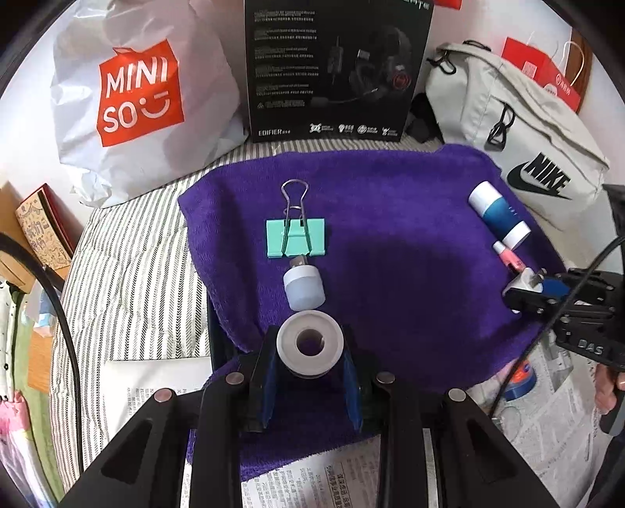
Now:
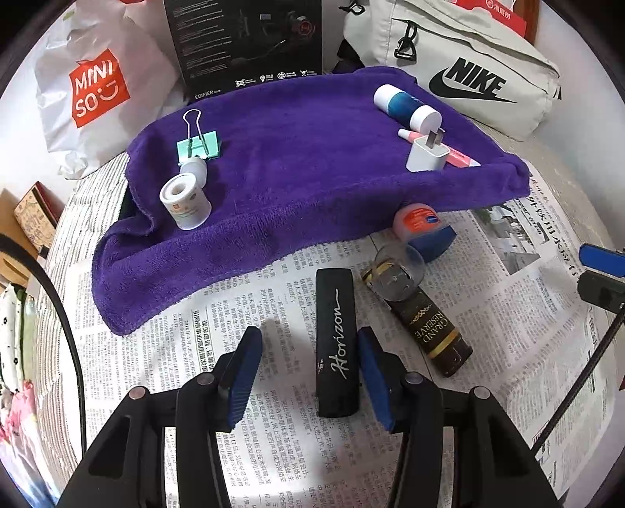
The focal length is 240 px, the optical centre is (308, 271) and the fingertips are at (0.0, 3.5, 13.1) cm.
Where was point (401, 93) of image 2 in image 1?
[500, 200]
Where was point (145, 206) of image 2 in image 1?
[238, 335]
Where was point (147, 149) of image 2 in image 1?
[220, 222]
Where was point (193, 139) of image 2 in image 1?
[291, 223]
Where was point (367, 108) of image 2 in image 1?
[459, 203]
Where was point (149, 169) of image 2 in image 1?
[229, 263]
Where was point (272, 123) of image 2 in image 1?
[372, 206]
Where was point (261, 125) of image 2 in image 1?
[361, 207]
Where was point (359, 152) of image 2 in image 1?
[467, 275]
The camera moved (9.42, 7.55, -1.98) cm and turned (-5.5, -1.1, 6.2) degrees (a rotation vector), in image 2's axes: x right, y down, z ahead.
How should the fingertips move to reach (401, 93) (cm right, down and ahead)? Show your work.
In image 1: (500, 200)
Lens distortion: too large to triangulate
Depth by eye ≈ 18.9 cm
Right of the camera ≈ 9.8 cm
Down from the camera ≈ -18.9 cm
From the fingertips = (right, down, depth) - fingertips = (9.8, -18.9, 18.9) - (0.0, 3.5, 13.1) = (9.8, -22.4, 5.8) cm
Is that point where the fingertips would close? no
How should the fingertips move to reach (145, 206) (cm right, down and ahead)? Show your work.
In image 1: (238, 335)
Lens distortion: too large to triangulate
Depth by eye ≈ 14.6 cm
Right of the camera ≈ -12.3 cm
Down from the camera ≈ -4.9 cm
From the fingertips = (right, down, depth) - fingertips = (-12.3, -4.9, 14.6) - (0.0, 3.5, 13.1) = (-12.3, -8.4, 1.5) cm
Is that point where the fingertips would close? no
